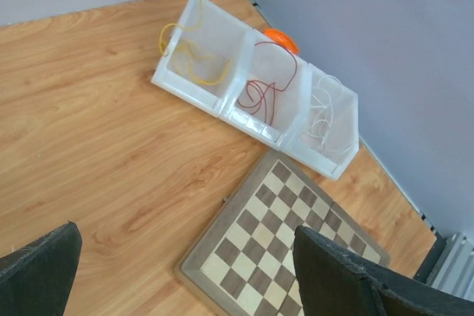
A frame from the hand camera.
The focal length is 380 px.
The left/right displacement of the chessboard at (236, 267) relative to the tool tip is 6.5 cm to the right.
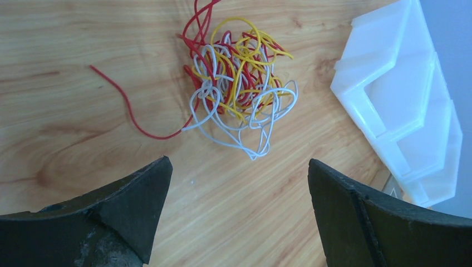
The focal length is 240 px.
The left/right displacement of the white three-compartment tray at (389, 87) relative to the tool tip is 23.5 cm to the right.
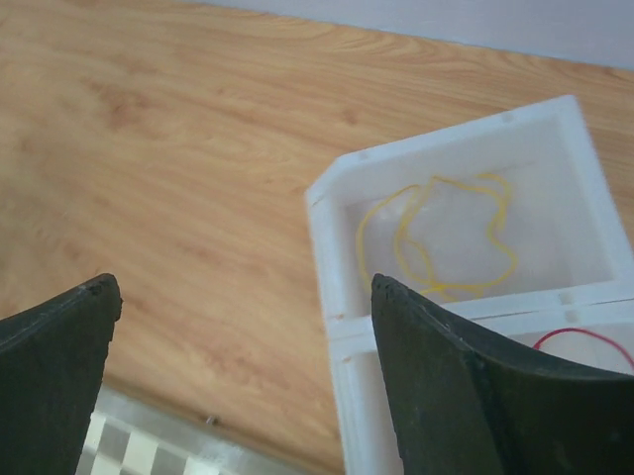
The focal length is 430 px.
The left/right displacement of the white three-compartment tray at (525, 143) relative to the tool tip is 18.0 cm to the right.
